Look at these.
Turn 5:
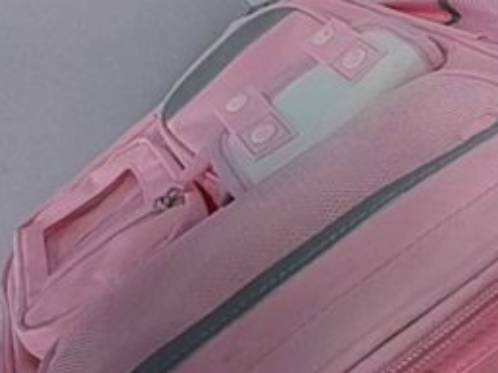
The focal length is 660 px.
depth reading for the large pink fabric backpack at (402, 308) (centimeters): 16.9
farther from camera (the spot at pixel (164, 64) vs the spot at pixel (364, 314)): spot at pixel (164, 64)
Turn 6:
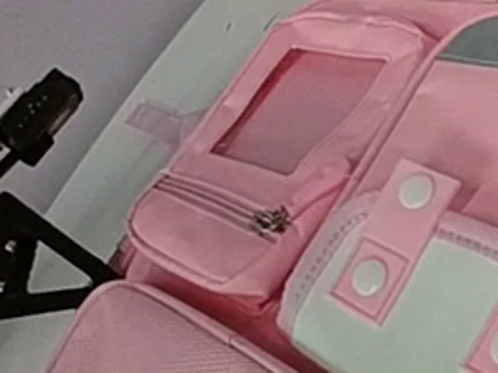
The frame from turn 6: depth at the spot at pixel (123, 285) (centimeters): 30.4
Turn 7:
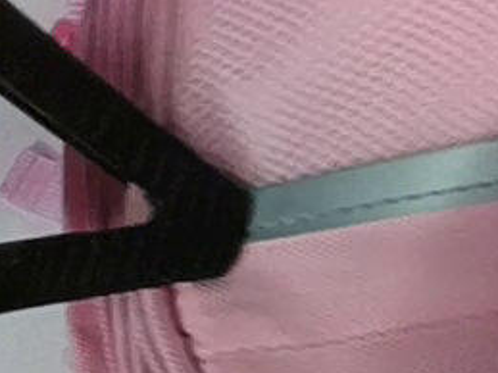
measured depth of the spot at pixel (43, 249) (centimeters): 11.1
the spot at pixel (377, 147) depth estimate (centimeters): 11.3
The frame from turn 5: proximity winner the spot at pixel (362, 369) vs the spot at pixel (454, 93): spot at pixel (362, 369)
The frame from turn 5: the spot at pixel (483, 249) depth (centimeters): 16.8
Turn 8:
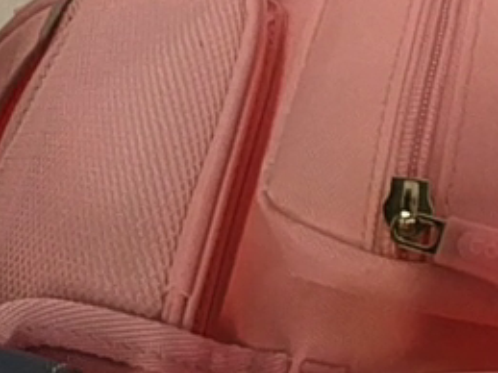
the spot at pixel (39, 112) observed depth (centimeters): 19.4
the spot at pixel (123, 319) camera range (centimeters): 14.4
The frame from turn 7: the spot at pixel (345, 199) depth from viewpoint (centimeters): 11.5
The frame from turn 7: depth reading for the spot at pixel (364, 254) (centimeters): 11.2
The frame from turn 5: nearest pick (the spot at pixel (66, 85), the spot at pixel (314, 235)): spot at pixel (314, 235)
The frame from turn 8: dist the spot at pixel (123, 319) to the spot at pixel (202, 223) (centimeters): 2.8
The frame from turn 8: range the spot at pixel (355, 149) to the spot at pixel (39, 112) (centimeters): 10.2
